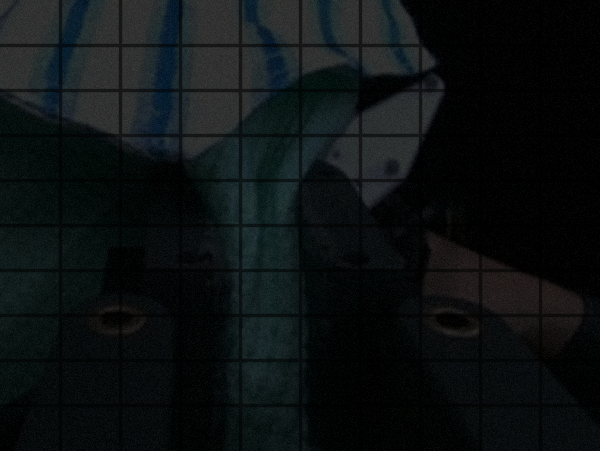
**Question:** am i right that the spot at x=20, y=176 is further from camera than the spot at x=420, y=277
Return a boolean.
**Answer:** False

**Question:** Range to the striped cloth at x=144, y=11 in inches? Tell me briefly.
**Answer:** Close to 3.6 in.

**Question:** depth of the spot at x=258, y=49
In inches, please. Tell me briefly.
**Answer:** Somewhere near 3.5 in.

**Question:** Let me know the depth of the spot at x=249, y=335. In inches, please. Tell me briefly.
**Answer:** About 3.3 in.

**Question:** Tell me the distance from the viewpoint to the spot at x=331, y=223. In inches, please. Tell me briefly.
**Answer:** About 3.5 in.

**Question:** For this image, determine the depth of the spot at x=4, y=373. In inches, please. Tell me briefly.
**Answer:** 3.7 in from the camera.

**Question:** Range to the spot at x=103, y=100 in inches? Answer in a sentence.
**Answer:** It's about 3.2 in away.

